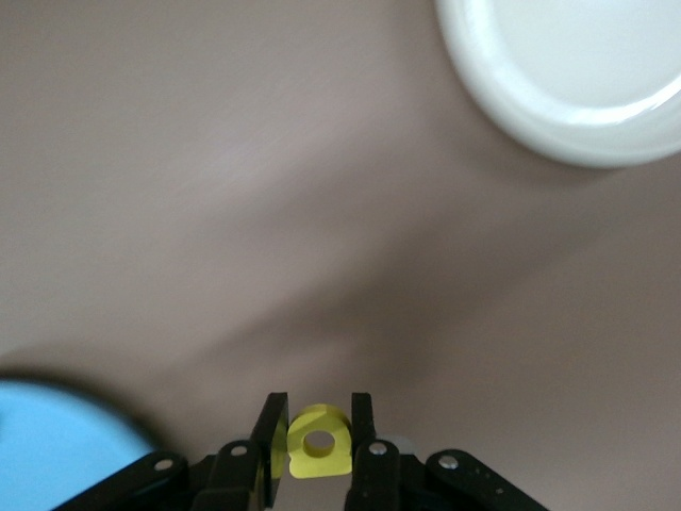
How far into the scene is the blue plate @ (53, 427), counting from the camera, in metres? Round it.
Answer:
about 0.26 m
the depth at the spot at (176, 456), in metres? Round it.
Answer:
about 0.11 m
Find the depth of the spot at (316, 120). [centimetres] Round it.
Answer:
about 23 cm
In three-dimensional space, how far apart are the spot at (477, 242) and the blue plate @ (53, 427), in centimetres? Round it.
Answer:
about 29 cm
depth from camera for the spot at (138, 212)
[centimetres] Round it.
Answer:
about 24 cm
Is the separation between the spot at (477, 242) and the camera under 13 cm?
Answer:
nope
